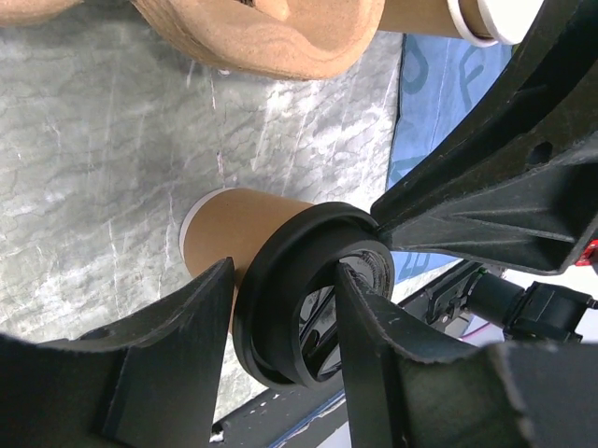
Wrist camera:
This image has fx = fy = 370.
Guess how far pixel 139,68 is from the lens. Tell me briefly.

17.1 centimetres or so.

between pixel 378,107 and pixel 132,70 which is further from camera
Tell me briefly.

Pixel 378,107 is farther.

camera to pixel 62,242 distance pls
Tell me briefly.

It's roughly 17.5 centimetres from the lens.

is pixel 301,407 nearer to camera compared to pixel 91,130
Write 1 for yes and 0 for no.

0

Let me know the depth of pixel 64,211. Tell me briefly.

Estimated at 17.2 centimetres.

